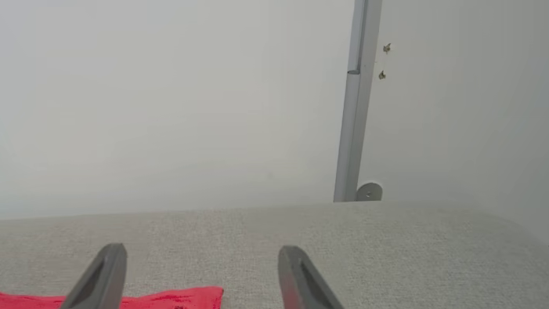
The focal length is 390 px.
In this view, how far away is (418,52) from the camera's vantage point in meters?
0.59

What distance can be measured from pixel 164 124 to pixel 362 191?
1.119ft

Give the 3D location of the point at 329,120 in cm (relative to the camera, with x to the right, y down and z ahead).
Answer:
(7.5, -4.6, 58.4)

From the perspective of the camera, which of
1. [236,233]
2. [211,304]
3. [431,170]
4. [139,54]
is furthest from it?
[431,170]

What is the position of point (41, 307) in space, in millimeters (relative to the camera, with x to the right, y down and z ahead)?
(-180, 119, 267)

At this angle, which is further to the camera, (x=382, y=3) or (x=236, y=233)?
(x=382, y=3)

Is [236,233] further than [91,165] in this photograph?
No

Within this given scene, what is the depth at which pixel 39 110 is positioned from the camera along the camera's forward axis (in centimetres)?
51.1

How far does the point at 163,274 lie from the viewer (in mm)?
314

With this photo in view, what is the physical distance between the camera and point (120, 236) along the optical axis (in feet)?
1.21

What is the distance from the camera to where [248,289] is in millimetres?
305

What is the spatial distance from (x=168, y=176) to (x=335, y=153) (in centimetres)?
25.3

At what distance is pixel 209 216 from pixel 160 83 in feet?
0.72

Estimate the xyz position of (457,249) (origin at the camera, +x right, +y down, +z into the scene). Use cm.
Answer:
(16.0, 8.6, 37.5)

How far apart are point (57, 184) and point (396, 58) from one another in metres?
0.53

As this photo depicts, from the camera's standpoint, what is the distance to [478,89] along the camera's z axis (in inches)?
24.53

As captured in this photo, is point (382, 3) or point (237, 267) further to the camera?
point (382, 3)

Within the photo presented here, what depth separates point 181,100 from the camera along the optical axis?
0.54 meters

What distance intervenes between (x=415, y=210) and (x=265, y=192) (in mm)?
239

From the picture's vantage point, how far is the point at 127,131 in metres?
0.55

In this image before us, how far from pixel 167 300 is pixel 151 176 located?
0.33 m

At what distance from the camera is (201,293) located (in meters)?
0.29

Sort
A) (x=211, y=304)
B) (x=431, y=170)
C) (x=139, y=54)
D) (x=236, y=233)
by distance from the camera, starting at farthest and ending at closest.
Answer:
(x=431, y=170), (x=139, y=54), (x=236, y=233), (x=211, y=304)
